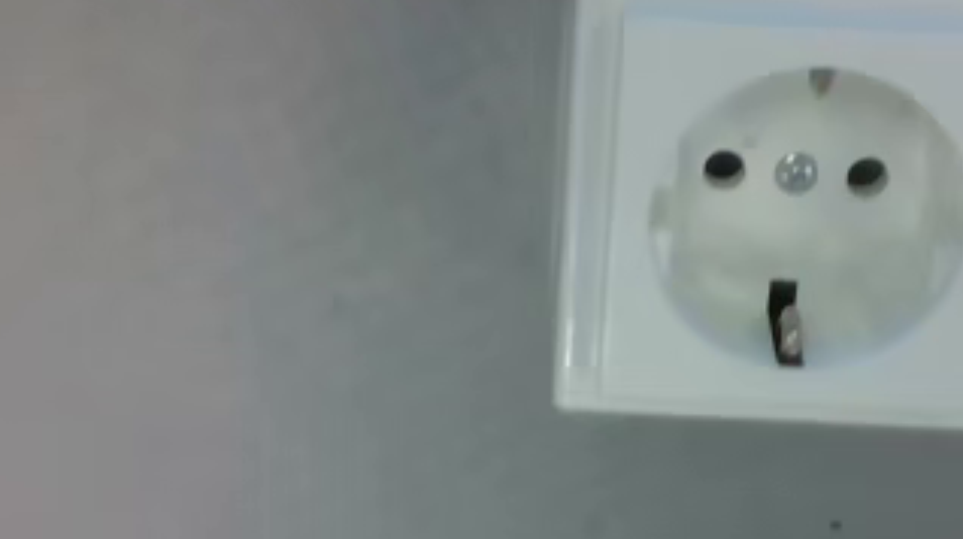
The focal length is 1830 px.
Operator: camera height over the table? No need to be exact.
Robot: The camera is at 263 mm.
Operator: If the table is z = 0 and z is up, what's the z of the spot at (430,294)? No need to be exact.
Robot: Its height is 0 mm.
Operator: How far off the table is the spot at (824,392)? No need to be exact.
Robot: Its height is 51 mm.
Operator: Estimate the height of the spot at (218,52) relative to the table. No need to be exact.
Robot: Its height is 0 mm.
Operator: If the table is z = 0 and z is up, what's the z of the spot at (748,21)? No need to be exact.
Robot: It's 51 mm up.
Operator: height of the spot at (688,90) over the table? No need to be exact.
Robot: It's 52 mm up.
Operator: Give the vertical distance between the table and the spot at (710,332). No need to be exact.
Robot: It's 49 mm up.
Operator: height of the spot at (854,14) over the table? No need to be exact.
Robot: It's 51 mm up.
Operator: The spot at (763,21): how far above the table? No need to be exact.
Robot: Its height is 51 mm.
